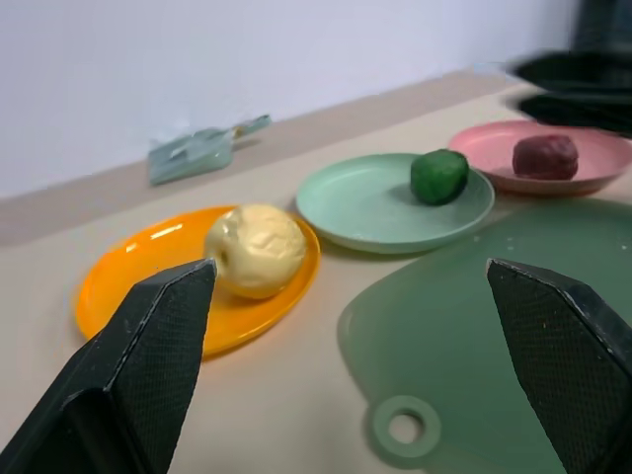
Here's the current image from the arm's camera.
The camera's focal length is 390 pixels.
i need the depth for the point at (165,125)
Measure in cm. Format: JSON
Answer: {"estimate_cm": 64.6}
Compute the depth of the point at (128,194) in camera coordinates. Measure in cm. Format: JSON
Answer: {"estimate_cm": 53.3}
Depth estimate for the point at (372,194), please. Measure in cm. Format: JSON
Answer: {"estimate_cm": 43.2}
